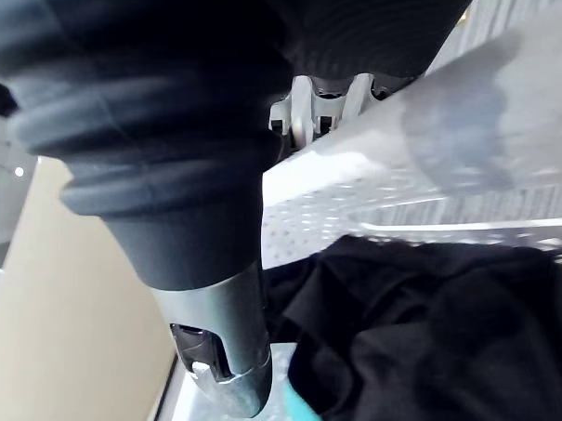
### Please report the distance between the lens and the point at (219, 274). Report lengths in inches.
2.4 inches

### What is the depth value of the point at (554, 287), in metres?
0.068 metres

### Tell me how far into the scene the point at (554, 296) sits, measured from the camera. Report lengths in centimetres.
6.7 centimetres

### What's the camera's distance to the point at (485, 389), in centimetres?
7.2 centimetres

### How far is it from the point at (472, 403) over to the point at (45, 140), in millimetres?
115 millimetres

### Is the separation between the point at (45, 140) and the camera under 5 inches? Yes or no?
Yes

